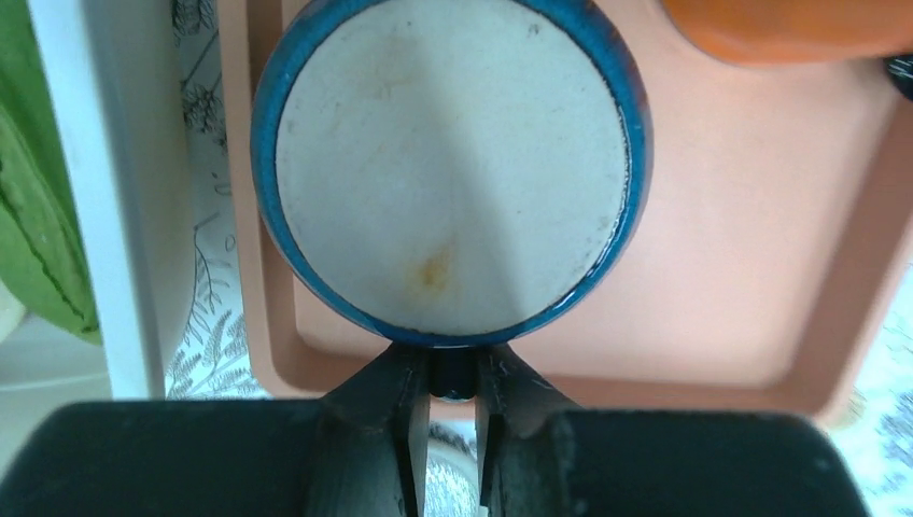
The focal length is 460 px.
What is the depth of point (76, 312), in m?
0.146
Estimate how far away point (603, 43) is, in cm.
7.7
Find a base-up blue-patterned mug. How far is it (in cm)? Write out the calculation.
Position in the image: (451, 142)
Edges: (254, 173), (648, 173)
Size in the image = 648 - 254 = 394 px
Actual size ≈ 7.3 cm
Depth = focal length · actual size / size in the image = 460 · 7.3 / 394 = 8.5 cm
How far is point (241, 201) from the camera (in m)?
0.136
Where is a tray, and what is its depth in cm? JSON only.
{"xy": [727, 322], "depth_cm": 18.8}
